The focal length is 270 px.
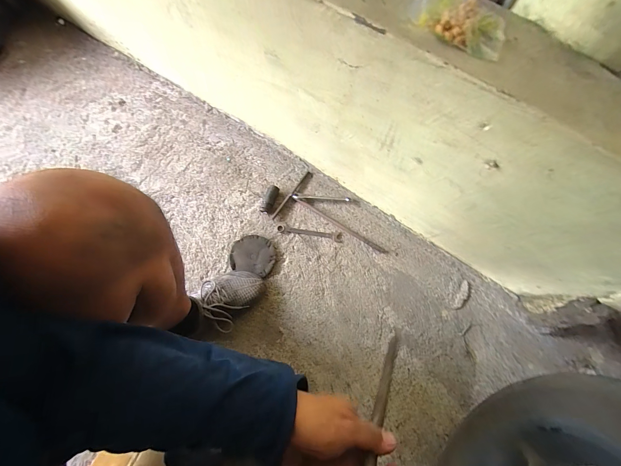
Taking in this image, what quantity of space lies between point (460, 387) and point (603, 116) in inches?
23.53

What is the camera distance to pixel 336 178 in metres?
0.754

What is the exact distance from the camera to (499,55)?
0.325m

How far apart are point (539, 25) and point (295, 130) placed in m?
0.482

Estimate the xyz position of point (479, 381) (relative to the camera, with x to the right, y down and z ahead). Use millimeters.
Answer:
(401, 353, 641)

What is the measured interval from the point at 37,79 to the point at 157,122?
43.9cm

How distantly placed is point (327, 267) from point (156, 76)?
0.826 meters

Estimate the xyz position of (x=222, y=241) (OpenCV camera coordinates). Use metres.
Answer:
(-0.237, 0.022, 0.726)

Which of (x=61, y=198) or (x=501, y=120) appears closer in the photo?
(x=61, y=198)

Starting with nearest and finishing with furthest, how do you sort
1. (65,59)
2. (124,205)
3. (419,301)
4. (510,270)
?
(124,205), (510,270), (419,301), (65,59)

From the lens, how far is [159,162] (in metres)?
0.796

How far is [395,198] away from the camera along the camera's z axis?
64.7 cm

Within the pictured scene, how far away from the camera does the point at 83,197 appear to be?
22.1cm

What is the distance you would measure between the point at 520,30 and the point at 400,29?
0.513ft

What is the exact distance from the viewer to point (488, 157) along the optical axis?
0.401 meters

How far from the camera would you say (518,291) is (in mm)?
663

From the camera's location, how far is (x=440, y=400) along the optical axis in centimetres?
63.0

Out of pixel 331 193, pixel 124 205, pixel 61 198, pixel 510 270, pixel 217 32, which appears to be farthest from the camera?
pixel 331 193

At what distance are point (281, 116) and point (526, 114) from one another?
0.518 meters

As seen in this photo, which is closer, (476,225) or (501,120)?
(501,120)

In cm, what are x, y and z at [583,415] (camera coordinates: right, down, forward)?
(36.4, 24.4, 36.1)

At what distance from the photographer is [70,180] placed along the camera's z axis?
0.230 m
